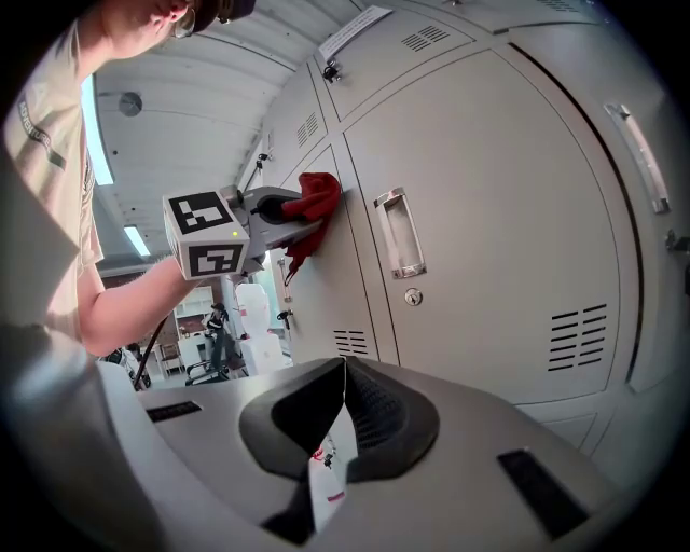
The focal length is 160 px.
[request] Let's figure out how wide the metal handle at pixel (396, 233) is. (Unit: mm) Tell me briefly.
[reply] I'd say 38 millimeters.
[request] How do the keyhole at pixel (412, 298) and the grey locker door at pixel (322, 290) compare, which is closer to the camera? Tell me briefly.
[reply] The keyhole is closer.
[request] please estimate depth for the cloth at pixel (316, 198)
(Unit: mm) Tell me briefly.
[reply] That's 198 millimeters.
